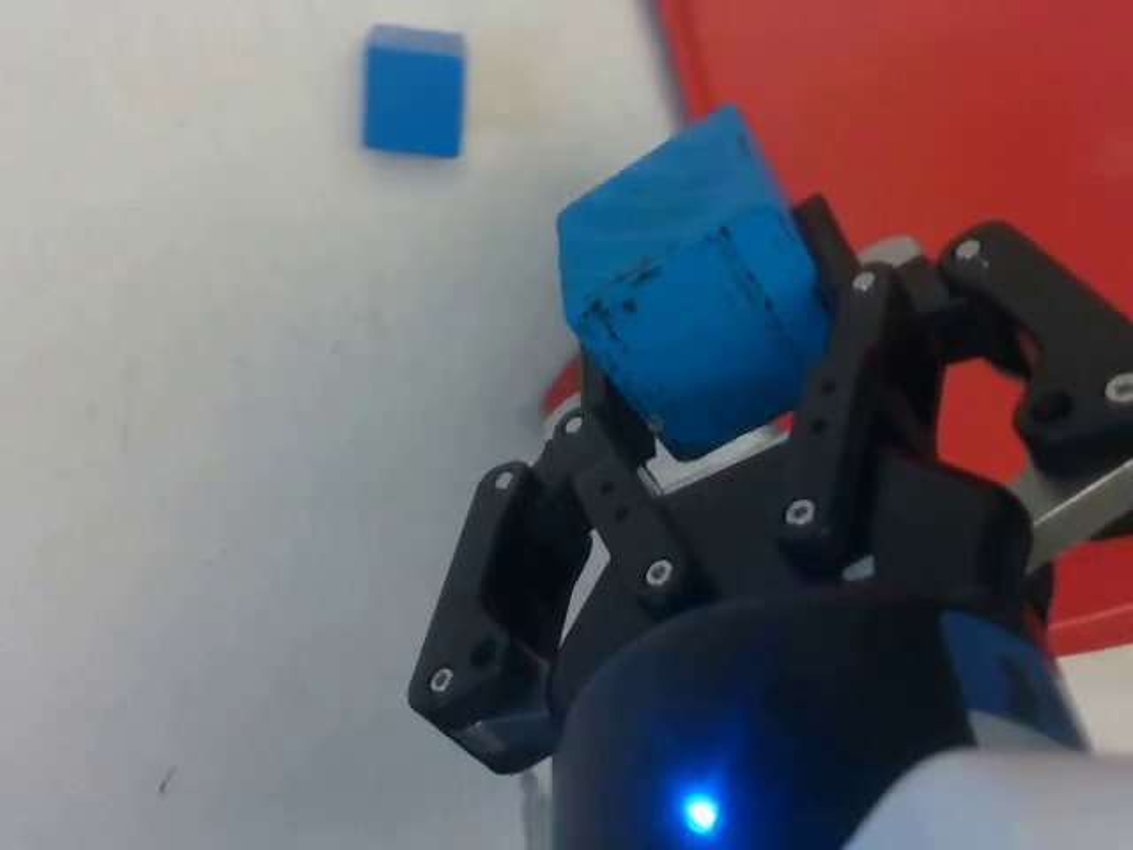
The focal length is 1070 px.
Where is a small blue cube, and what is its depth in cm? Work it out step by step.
Pixel: (411, 91)
Edges: (364, 90), (465, 93)
Size in the image = sqrt((465 - 364)^2 + (93 - 90)^2) = 101 px
True size: about 2.8 cm
Distance from the camera = focal length * true size / size in the image = 1070 * 2.8 / 101 = 29.7 cm
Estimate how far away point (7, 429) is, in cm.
37.8
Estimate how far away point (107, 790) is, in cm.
47.1
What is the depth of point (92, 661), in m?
0.43
